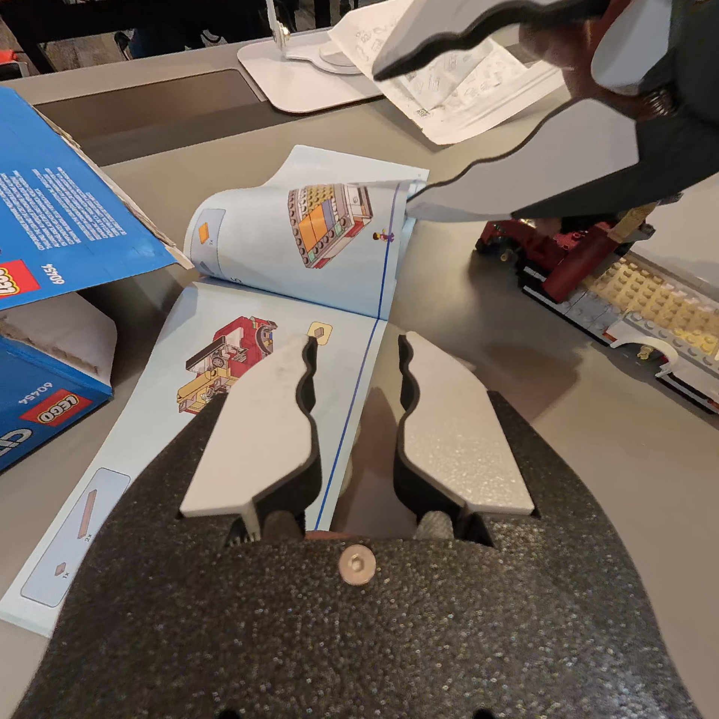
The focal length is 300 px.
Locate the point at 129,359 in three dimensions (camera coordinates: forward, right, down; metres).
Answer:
(0.184, -0.141, 0.000)

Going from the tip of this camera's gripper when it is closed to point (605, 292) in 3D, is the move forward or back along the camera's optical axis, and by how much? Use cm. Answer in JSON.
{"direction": "forward", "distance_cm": 4.9}

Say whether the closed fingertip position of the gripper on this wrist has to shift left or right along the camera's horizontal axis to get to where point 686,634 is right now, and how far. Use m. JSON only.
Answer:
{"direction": "right", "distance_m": 0.145}

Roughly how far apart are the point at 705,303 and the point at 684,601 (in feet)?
0.55

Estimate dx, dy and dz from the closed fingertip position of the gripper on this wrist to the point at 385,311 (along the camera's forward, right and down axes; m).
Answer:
(0.042, 0.017, -0.020)

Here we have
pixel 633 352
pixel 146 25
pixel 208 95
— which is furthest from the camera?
pixel 146 25

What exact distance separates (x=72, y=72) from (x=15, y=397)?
0.42 meters

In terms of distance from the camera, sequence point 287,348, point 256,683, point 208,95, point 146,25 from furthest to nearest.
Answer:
1. point 146,25
2. point 208,95
3. point 287,348
4. point 256,683

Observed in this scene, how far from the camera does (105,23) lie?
3.406 feet

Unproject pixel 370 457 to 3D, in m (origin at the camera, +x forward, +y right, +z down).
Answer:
(0.163, 0.006, 0.053)

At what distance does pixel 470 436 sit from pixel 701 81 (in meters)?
0.12

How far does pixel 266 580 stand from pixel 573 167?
0.15m

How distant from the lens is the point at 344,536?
0.14 m

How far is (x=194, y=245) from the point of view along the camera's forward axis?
17.7 centimetres

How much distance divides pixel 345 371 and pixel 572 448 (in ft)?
0.44

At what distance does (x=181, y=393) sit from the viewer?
169mm

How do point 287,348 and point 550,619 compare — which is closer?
point 550,619

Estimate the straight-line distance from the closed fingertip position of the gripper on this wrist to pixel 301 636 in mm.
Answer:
113

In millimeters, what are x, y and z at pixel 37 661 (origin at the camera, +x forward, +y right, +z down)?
(123, -132, 123)

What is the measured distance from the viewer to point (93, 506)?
0.485 ft

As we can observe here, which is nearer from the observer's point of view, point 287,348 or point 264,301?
point 287,348

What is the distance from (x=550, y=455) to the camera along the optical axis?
0.07m

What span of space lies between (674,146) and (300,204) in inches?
6.05

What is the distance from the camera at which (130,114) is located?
0.30 m

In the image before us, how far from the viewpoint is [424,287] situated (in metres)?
0.22

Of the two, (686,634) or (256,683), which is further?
(686,634)

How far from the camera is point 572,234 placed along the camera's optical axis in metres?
0.20
